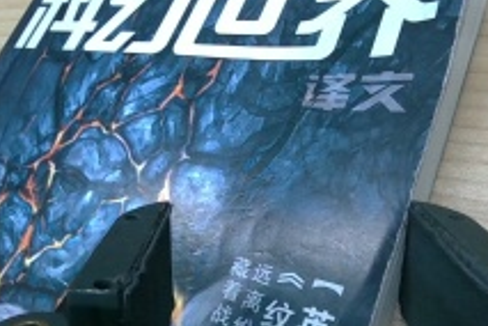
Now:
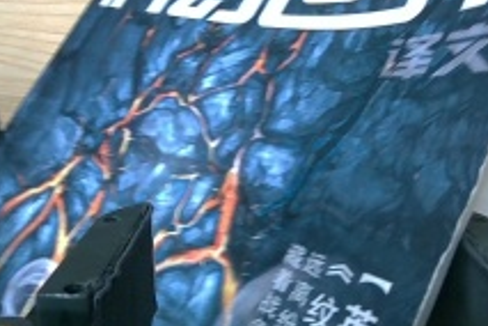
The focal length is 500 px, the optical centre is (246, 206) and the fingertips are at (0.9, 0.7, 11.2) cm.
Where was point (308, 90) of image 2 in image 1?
[230, 114]
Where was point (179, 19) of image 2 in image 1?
[95, 53]
